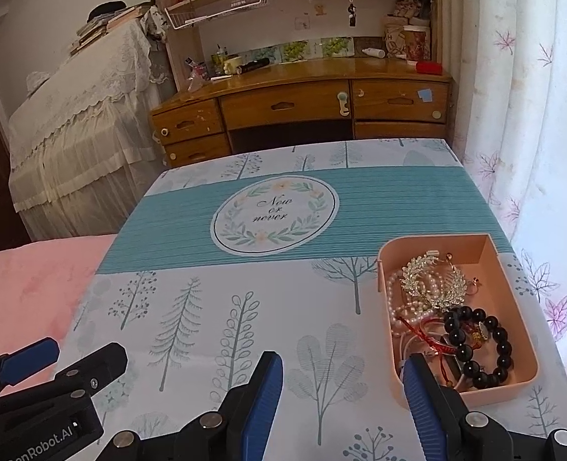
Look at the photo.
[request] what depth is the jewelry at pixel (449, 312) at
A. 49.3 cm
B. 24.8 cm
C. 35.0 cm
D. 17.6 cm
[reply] B
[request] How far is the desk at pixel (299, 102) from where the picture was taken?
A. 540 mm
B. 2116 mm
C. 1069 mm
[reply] C
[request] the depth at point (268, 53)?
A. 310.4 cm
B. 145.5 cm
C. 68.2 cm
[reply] B
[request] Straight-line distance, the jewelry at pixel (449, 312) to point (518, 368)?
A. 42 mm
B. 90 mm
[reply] B
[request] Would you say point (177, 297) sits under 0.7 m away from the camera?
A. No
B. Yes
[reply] B
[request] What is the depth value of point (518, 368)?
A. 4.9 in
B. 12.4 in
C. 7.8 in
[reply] C
